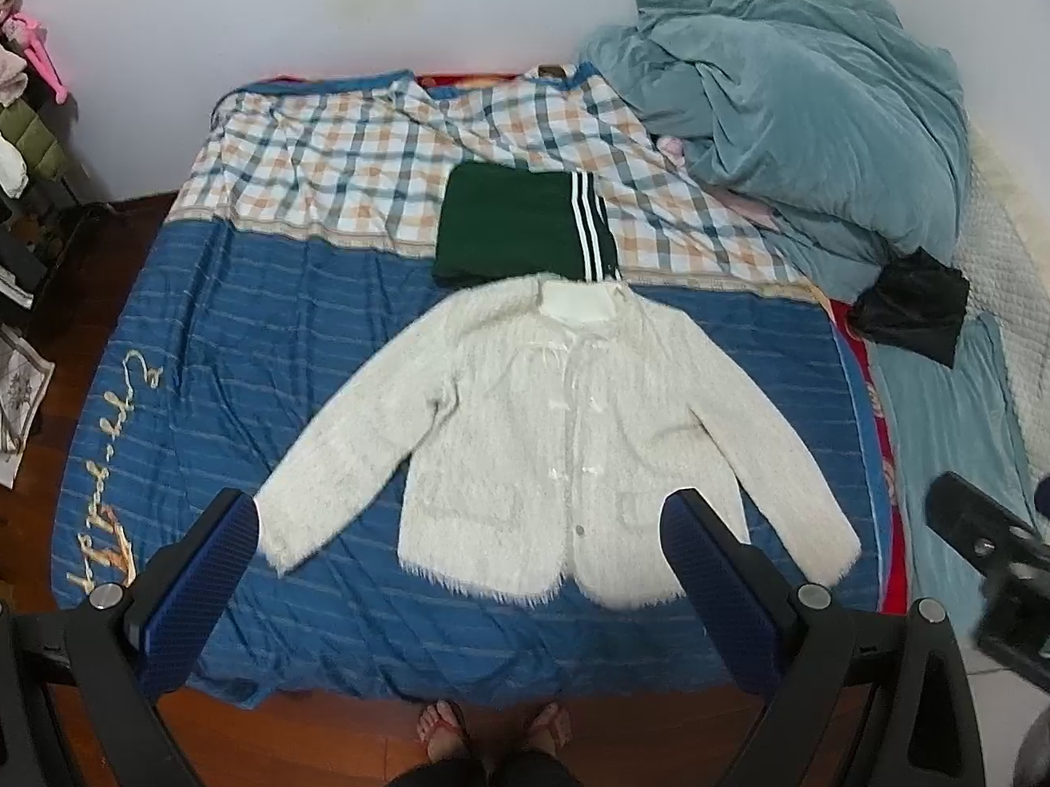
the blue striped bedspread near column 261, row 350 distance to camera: 83.1 cm
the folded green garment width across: 33.0 cm
